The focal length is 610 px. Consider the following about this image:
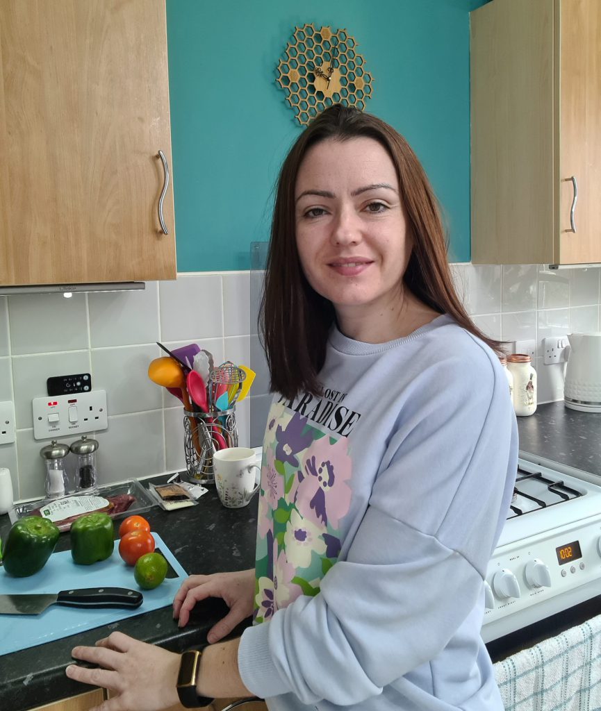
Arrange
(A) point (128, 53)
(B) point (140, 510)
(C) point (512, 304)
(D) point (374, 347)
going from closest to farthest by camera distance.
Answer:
(D) point (374, 347), (A) point (128, 53), (B) point (140, 510), (C) point (512, 304)

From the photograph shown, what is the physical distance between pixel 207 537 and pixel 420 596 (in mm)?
677

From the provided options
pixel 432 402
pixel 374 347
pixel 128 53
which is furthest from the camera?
pixel 128 53

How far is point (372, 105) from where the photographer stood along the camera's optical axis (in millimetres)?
1843

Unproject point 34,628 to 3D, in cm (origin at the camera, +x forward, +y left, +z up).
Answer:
(93, 41, -42)

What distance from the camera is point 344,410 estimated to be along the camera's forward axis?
82cm

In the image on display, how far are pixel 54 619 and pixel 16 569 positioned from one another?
0.16 m

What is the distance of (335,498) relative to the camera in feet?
2.54

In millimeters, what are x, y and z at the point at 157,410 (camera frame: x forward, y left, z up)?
(1605, 379, -146)

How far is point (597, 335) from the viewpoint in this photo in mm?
2068

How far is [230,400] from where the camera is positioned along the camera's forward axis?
1.53 metres

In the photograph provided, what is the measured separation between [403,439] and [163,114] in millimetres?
851

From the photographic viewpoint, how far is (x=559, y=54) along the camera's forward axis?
1.71 m

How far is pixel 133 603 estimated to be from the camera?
0.96 metres

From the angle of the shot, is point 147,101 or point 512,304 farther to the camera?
point 512,304

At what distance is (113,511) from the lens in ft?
4.39

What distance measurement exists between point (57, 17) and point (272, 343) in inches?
27.6

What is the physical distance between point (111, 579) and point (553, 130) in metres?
1.63

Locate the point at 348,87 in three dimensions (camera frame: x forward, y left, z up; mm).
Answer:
(1784, -141, 788)

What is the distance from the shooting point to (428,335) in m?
0.78

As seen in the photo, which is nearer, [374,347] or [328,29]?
[374,347]

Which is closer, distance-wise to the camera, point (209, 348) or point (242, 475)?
point (242, 475)

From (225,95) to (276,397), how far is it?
37.2 inches
